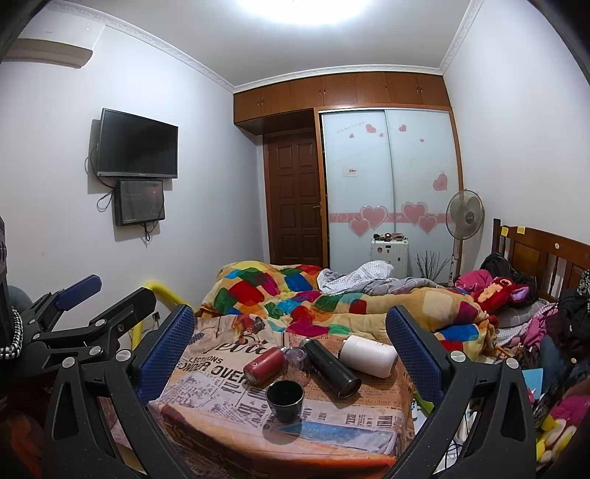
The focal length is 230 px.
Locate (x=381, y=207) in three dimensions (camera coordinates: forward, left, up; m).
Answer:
(2.196, -0.967, 0.370)

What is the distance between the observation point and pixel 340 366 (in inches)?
17.92

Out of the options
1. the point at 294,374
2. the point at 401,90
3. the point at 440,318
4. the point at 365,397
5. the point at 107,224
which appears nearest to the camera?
the point at 365,397

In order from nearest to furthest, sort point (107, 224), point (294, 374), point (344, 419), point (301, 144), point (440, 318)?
point (344, 419)
point (294, 374)
point (440, 318)
point (107, 224)
point (301, 144)

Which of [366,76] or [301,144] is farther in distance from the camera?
[301,144]

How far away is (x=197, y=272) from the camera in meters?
1.971

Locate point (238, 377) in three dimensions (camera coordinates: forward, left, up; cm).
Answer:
(52.1, 13.1, -35.3)

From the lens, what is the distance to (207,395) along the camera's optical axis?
17.63 inches

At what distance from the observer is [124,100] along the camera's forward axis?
1.039 meters

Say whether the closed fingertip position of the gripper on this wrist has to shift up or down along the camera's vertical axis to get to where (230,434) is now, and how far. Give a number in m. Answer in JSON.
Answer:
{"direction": "down", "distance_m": 0.353}

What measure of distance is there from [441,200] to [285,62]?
2206 millimetres

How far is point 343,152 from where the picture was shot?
2.224 meters

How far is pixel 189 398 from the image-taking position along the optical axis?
429mm

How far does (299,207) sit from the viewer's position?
10.231 ft

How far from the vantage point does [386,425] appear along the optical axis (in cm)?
31.4

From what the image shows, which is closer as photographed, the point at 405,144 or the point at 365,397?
the point at 365,397

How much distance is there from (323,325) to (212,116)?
2.279 m

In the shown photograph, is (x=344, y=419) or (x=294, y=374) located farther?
(x=294, y=374)

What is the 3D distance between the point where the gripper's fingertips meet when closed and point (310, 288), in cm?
121.1

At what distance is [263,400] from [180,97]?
2228 mm

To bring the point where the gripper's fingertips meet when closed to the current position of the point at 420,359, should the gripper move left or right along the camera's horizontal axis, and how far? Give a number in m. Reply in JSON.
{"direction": "right", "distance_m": 0.061}

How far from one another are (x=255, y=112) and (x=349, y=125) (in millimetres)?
1119

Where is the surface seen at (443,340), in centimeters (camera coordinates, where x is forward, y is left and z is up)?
(61.4, -55.3, -34.1)

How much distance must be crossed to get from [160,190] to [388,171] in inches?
82.73

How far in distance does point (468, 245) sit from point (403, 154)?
115.8 cm

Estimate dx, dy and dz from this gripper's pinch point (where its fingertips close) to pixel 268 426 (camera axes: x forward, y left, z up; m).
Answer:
(0.231, 0.040, -0.341)

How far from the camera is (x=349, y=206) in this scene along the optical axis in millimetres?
2311
